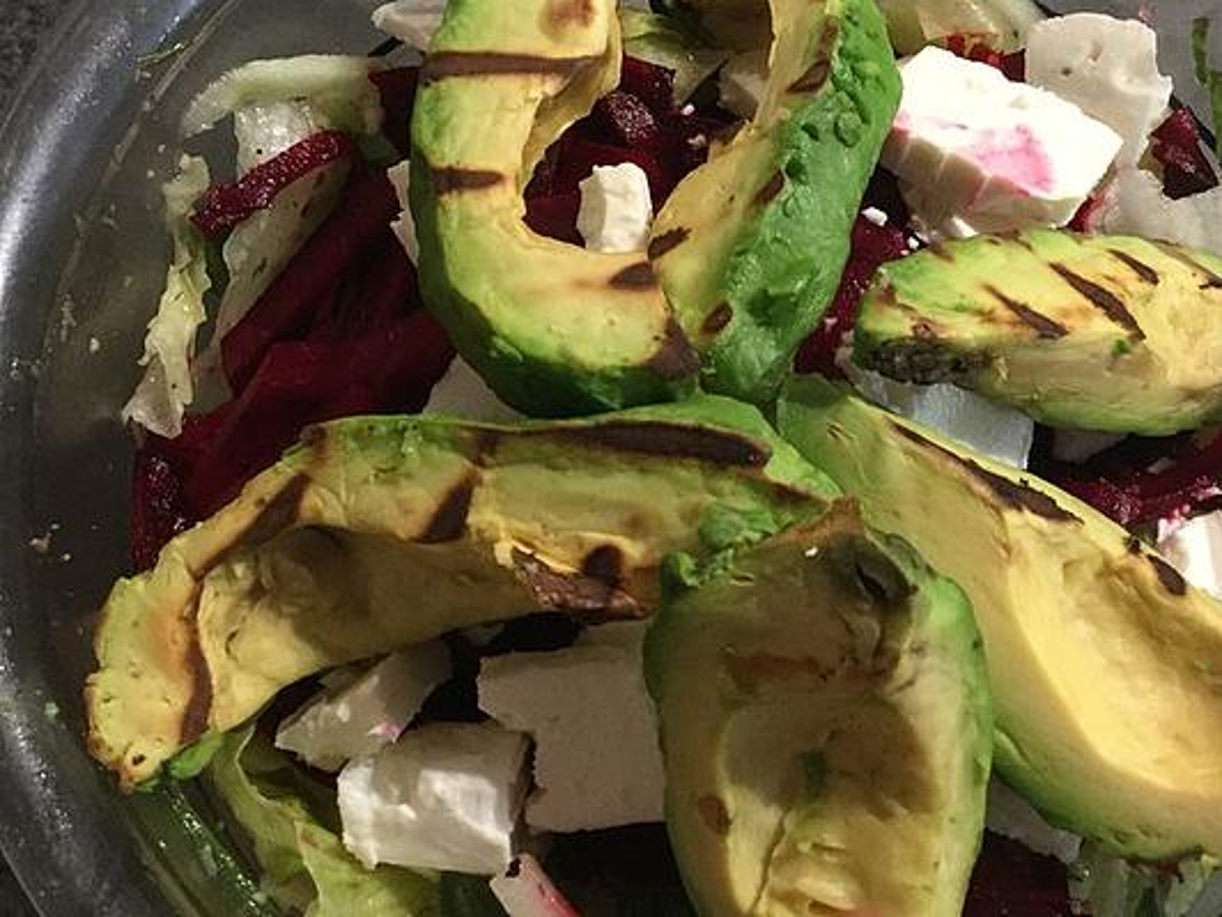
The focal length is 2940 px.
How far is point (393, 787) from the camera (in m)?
0.393
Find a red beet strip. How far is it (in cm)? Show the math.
Position in the image: (311, 276)
Opposite edges: (226, 375), (389, 182)
Span in the image = √((389 - 226)² + (375 - 182)²) = 253 px
Physical span ≈ 3.8 cm
Depth = focal length × physical span / span in the image = 2940 × 3.8 / 253 = 44.2 cm
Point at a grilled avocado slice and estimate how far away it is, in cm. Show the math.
Position in the image: (419, 552)
Opposite edges: (88, 683), (777, 442)
Span in the image = √((777 - 88)² + (683 - 442)²) = 730 px
Physical span ≈ 9.0 cm
Depth = focal length × physical span / span in the image = 2940 × 9.0 / 730 = 36.2 cm
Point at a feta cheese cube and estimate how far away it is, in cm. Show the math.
Position in the image: (991, 148)
Opposite edges: (894, 122), (1099, 180)
Span in the image = √((1099 - 894)² + (180 - 122)²) = 213 px
Physical span ≈ 3.0 cm
Depth = focal length × physical span / span in the image = 2940 × 3.0 / 213 = 41.4 cm
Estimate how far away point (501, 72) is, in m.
0.374
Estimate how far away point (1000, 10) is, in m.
0.455
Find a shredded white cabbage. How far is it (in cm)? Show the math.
Position in the image: (175, 311)
Opposite edges: (157, 433), (196, 157)
Span in the image = √((196 - 157)² + (433 - 157)²) = 279 px
Physical span ≈ 4.1 cm
Depth = focal length × physical span / span in the image = 2940 × 4.1 / 279 = 43.2 cm
